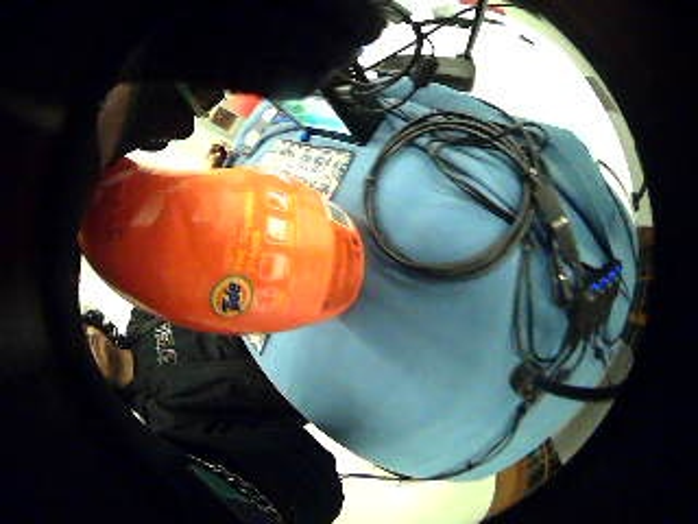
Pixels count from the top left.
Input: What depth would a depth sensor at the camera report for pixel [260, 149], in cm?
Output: about 30.4 cm
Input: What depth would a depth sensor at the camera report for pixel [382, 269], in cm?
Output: about 14.9 cm
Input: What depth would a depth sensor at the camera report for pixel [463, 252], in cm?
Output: about 11.6 cm
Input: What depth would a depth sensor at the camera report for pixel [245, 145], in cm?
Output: about 34.7 cm
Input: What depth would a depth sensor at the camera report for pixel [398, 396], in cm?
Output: about 12.5 cm
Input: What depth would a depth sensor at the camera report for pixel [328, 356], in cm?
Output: about 16.5 cm
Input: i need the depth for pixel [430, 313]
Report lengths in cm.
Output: about 12.4 cm
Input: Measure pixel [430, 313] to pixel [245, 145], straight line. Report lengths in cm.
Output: about 55.0 cm
